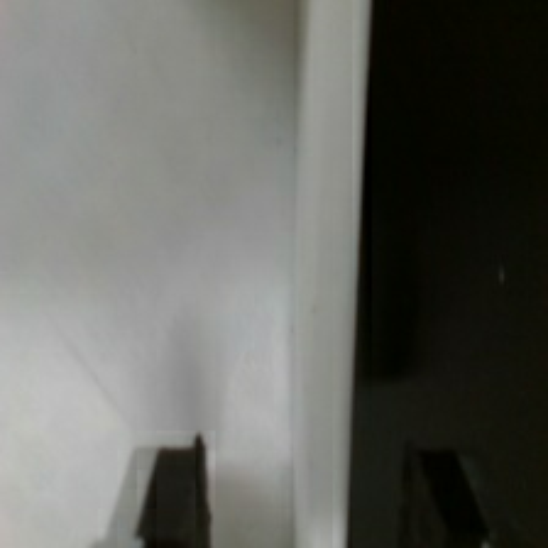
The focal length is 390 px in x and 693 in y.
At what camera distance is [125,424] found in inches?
3.60

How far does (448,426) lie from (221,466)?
5.8 cm

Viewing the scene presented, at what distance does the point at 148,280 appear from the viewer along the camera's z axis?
0.281 feet

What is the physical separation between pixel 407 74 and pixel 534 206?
0.118ft

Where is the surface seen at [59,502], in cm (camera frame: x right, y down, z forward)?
(-5.3, 3.2, 9.4)

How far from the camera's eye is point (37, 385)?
8.8 centimetres

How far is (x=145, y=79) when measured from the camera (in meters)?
0.078

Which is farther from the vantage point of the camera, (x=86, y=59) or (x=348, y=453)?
(x=348, y=453)

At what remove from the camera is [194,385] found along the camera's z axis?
91 mm

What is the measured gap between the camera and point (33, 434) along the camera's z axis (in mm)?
91

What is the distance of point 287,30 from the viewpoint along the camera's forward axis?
0.254ft

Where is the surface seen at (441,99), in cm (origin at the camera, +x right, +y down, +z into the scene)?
(3.5, -2.1, 8.4)

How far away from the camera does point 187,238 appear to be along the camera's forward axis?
0.084 meters

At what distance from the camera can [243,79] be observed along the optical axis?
7.9 centimetres

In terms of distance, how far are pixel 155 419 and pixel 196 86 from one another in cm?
4.5

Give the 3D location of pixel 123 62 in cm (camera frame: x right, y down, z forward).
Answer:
(-3.1, -2.3, 7.7)

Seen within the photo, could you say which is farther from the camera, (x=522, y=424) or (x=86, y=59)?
(x=522, y=424)

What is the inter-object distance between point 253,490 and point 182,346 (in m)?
0.027

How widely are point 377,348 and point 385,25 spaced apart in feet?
0.137

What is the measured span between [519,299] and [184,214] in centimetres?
8.0
